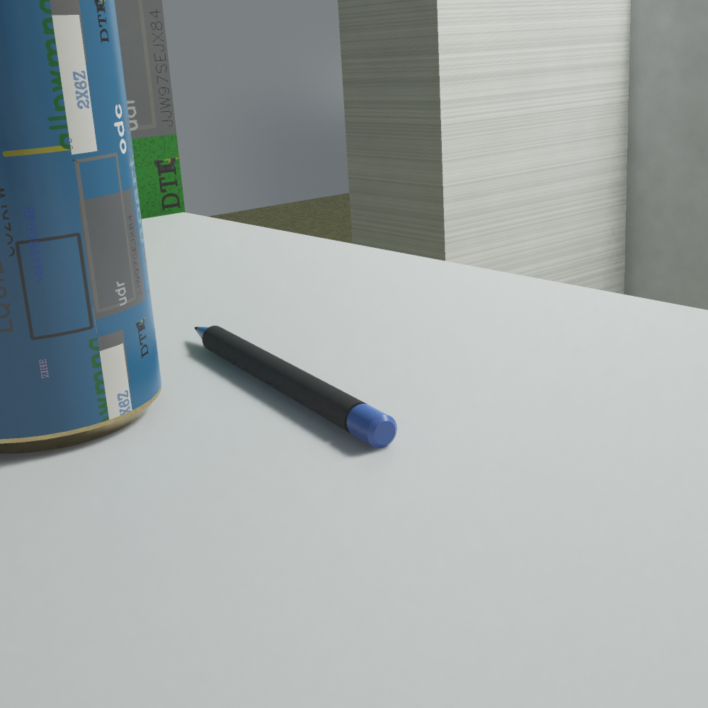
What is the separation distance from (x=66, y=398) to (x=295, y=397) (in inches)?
2.00

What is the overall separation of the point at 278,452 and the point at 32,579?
60 millimetres

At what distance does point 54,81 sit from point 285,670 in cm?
12.3

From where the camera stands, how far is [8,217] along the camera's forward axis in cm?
19.3

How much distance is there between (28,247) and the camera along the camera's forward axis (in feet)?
0.64

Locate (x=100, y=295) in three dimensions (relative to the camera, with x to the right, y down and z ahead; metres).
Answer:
(-0.053, -0.012, 0.207)

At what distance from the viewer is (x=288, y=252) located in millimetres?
406

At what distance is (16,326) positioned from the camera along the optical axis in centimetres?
19.9

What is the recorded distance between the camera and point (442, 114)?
3.433ft

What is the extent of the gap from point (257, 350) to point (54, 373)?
0.192ft

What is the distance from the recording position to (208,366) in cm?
26.3

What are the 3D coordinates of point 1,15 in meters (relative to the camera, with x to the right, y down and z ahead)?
(-0.065, -0.063, 0.184)

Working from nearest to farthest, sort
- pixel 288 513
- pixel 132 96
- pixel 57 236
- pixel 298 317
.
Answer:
pixel 288 513 < pixel 57 236 < pixel 298 317 < pixel 132 96

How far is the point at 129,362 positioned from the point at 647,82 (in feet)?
3.66

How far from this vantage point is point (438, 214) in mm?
1083

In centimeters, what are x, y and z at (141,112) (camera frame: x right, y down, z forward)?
(-11.3, -12.8, 52.5)

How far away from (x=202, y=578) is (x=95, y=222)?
0.08m

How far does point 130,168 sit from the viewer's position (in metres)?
0.21

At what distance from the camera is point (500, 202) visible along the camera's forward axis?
112.6 cm

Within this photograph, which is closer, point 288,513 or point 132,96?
point 288,513

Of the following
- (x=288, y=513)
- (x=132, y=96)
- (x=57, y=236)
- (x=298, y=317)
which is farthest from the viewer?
(x=132, y=96)

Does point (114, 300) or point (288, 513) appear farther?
point (114, 300)
